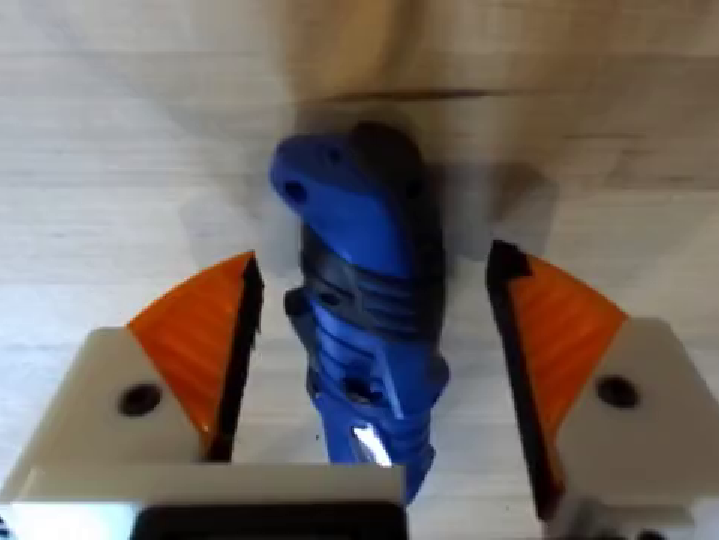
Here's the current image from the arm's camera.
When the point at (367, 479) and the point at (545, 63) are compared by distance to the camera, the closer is the point at (367, 479).
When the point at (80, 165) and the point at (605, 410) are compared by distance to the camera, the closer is the point at (605, 410).
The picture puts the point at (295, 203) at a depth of 192 millimeters.
